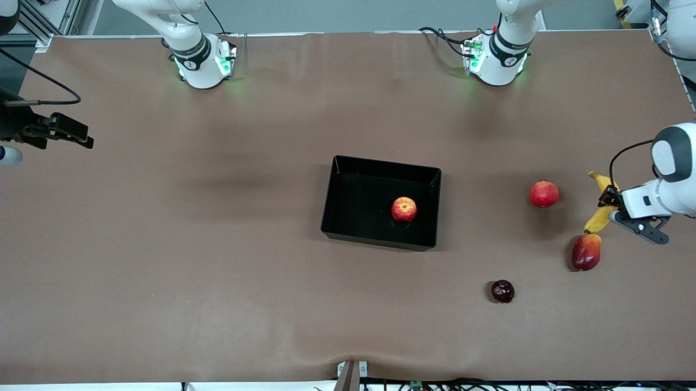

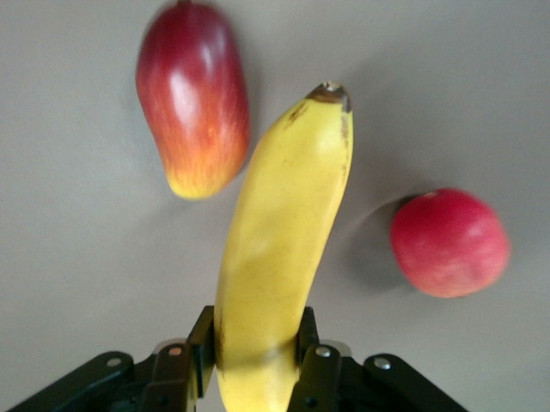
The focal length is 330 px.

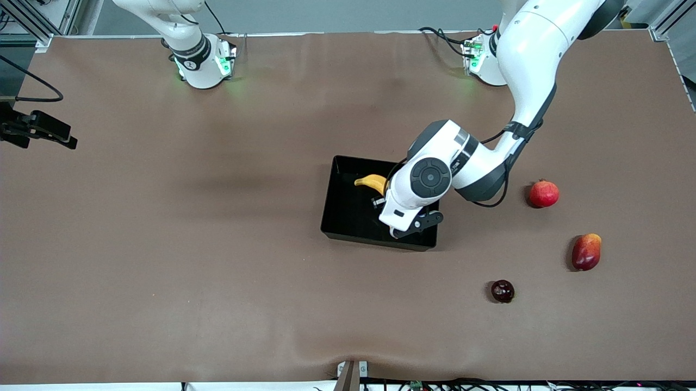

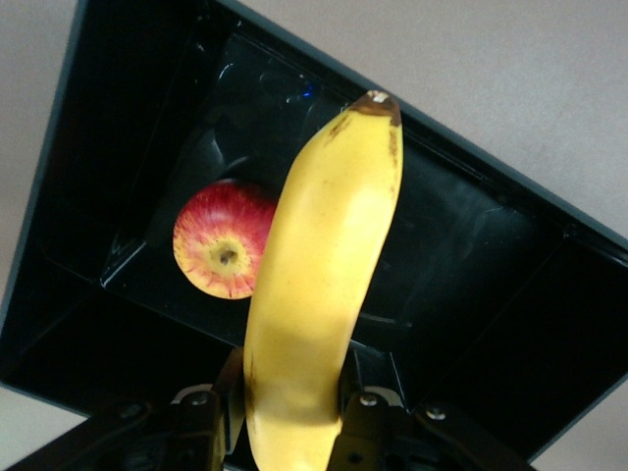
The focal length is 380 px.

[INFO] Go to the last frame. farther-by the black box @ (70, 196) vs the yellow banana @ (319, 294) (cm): 7.6
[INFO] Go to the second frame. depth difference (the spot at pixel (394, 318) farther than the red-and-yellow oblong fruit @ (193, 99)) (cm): 12.5
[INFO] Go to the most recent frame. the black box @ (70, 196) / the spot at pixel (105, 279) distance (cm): 12.3
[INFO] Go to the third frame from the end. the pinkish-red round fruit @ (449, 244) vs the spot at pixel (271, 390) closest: spot at pixel (271, 390)
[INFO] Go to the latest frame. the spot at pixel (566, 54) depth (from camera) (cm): 23.6
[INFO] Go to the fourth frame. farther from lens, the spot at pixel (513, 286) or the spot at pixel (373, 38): spot at pixel (513, 286)
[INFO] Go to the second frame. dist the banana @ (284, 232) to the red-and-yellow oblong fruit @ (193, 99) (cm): 11.4
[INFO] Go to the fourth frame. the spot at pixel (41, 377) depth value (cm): 22.8
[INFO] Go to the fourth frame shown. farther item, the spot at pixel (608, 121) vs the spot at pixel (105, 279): spot at pixel (105, 279)
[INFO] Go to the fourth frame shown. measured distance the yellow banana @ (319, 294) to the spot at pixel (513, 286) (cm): 23.6
